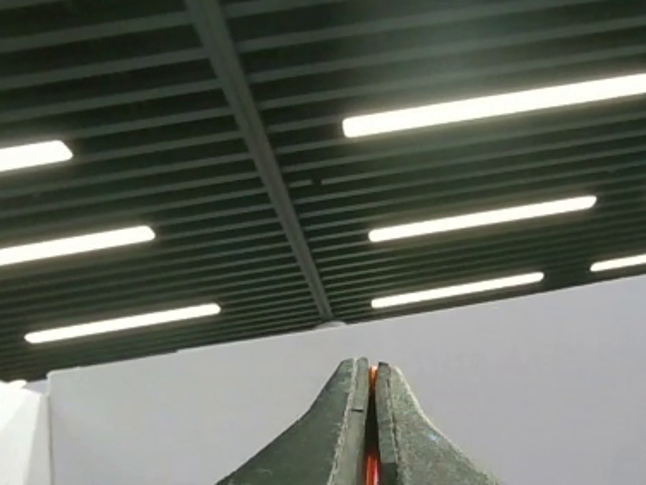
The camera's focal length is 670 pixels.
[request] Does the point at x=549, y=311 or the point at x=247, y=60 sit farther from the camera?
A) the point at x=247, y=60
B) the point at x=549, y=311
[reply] A)
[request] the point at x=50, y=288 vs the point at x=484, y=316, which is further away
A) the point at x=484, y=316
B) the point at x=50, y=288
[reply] B)
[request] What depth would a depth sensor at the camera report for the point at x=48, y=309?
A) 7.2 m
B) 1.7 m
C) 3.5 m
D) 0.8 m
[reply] C)
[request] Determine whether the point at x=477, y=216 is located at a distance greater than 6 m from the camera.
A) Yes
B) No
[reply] B)
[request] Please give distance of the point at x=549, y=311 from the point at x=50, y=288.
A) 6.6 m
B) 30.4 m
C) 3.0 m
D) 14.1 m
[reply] C)
